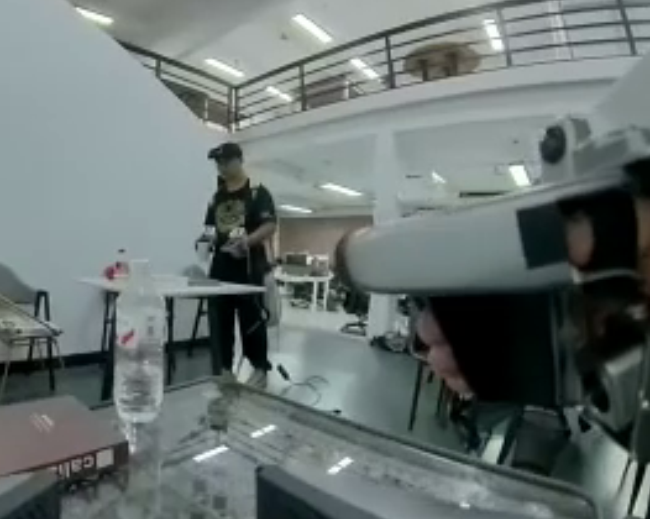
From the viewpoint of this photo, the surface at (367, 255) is 13.8 cm away.
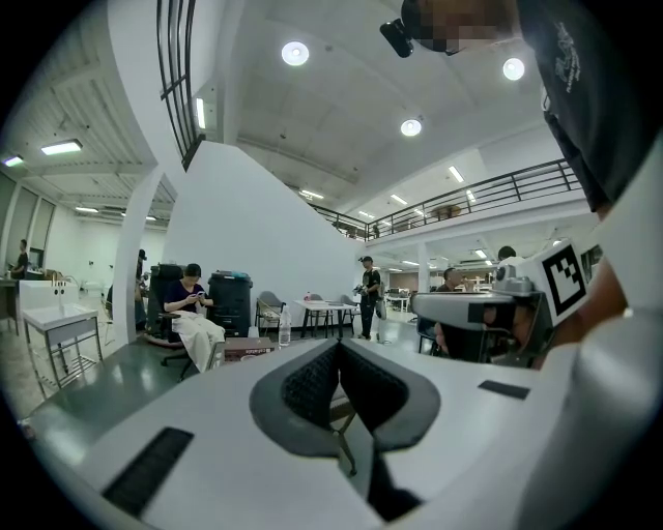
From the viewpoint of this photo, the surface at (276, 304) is 280.8 cm away.
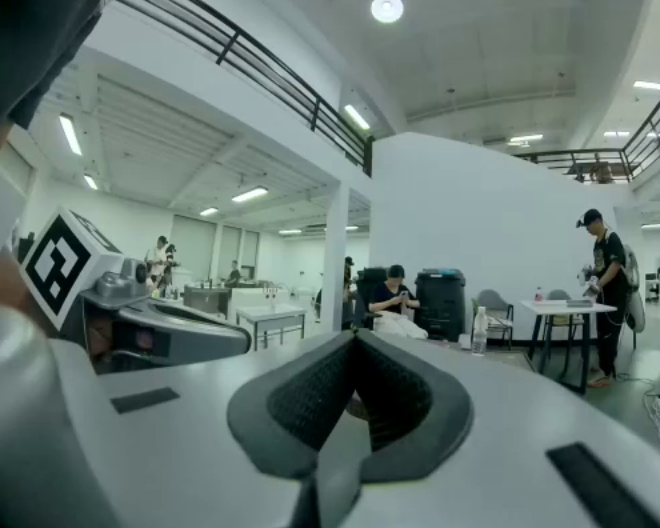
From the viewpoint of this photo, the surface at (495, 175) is 224.9 cm away.
